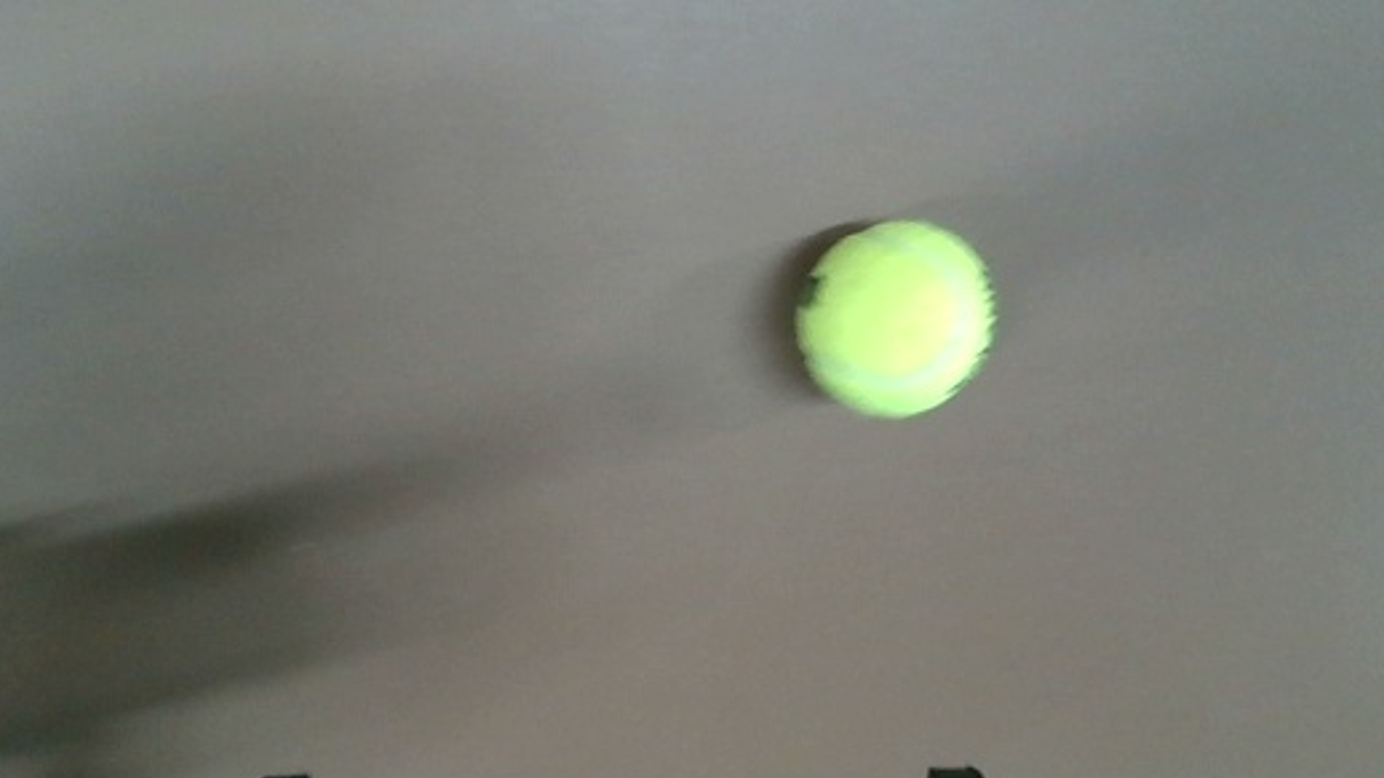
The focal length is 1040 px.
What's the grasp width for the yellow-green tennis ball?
approximately 7 centimeters
